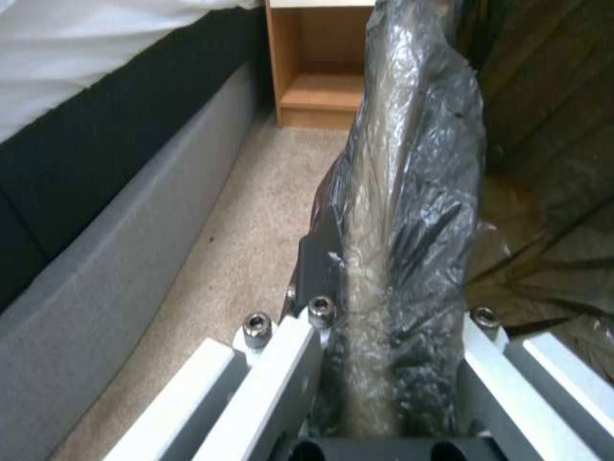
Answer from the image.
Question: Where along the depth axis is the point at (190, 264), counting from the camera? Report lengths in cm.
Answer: 67.8 centimeters.

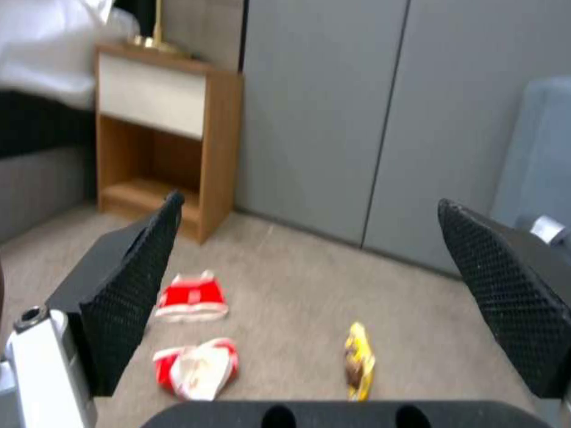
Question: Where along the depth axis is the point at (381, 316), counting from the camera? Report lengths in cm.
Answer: 83.6 centimeters.

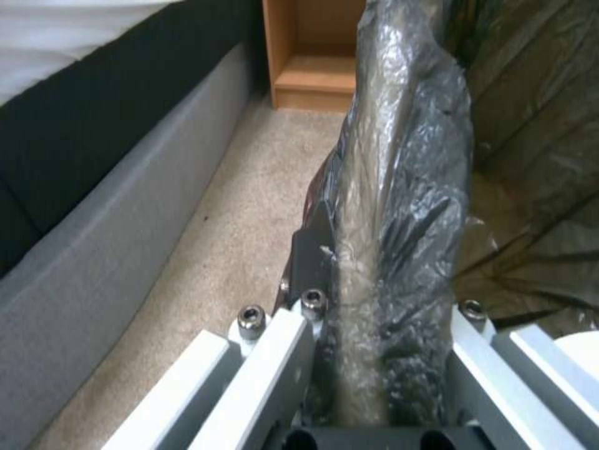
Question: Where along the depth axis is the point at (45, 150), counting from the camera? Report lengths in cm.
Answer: 39.0 centimeters.

